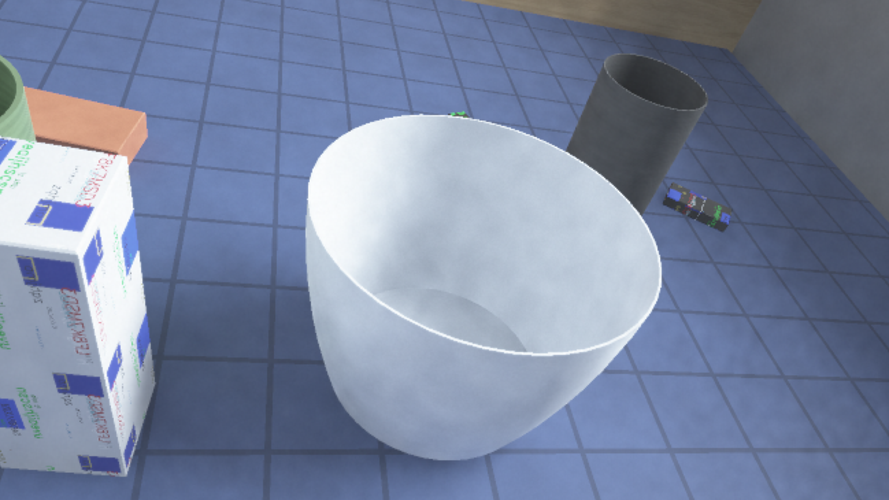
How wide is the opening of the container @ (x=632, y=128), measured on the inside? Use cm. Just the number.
7.5
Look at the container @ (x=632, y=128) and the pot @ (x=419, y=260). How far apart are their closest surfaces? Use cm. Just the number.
10.9
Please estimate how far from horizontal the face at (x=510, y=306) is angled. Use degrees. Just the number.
73
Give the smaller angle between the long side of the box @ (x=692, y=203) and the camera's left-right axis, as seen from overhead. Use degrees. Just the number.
25
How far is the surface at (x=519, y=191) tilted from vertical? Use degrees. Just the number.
7
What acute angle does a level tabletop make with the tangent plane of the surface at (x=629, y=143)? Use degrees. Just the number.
90
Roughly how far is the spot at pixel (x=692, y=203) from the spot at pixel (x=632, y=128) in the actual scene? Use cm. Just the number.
15.4
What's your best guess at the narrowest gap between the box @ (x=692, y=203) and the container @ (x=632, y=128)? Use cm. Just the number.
4.0
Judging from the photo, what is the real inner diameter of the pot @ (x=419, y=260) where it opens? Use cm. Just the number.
16.8
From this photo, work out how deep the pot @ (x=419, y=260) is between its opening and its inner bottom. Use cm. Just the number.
11.4
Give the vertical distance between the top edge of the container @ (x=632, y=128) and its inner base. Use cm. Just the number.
11.0
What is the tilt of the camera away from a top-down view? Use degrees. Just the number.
51
